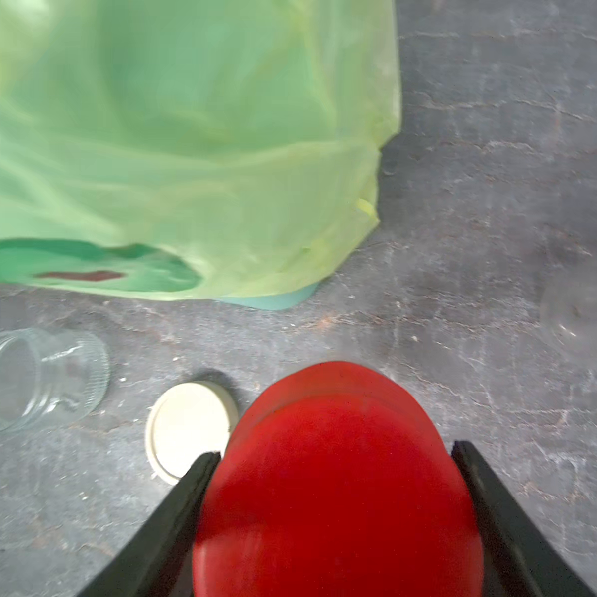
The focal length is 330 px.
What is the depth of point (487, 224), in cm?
28.8
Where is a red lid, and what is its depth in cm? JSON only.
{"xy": [337, 502], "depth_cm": 6.8}
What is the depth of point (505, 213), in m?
0.29
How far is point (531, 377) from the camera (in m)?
0.26
